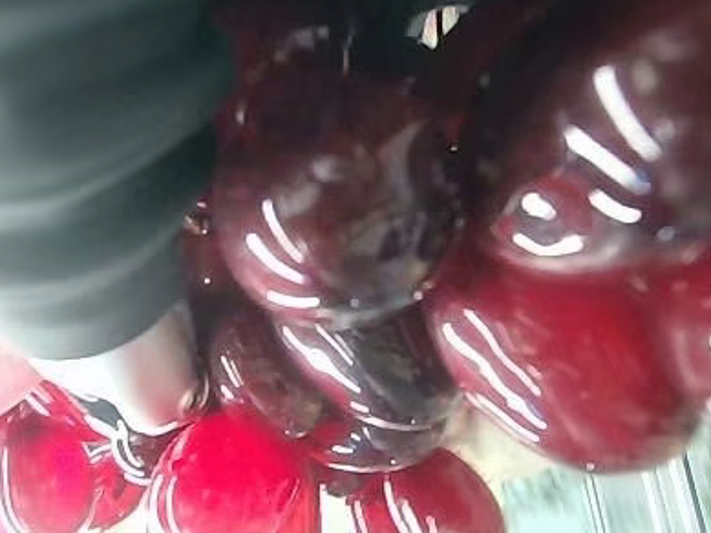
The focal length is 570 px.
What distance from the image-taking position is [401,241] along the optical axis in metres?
0.06

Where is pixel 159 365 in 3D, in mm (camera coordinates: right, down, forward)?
(-29, 15, 83)

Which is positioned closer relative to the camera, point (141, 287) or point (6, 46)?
point (6, 46)

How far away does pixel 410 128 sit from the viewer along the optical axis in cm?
6.4

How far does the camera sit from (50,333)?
0.07 m

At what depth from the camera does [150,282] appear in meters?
0.07

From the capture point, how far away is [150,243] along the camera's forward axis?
6.5cm

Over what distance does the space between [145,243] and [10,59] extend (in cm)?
2.4

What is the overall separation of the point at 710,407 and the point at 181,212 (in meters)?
0.06

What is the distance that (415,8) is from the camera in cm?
7.8

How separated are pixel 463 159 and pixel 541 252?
0.01 m

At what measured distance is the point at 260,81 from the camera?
6.9 centimetres

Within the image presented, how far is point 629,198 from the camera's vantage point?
57 mm

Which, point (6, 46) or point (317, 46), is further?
point (317, 46)

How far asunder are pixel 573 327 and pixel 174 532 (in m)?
0.07

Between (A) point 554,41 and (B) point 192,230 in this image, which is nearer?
(A) point 554,41

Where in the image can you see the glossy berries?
(461, 300)

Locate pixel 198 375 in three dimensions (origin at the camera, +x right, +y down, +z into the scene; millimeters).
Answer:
(-26, 18, 91)
